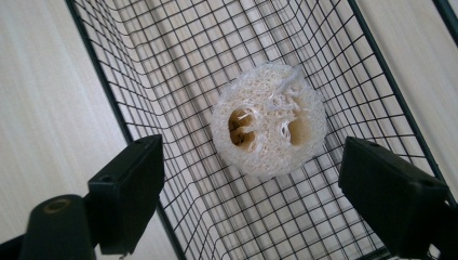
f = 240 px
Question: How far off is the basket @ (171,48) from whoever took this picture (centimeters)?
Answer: 21.0 centimeters.

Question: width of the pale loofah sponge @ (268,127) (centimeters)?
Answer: Looks like 5.8 centimeters.

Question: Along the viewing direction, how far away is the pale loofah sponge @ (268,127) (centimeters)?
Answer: 12.6 centimeters or so.

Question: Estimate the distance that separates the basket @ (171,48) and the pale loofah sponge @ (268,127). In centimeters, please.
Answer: Just about 13.3 centimeters.

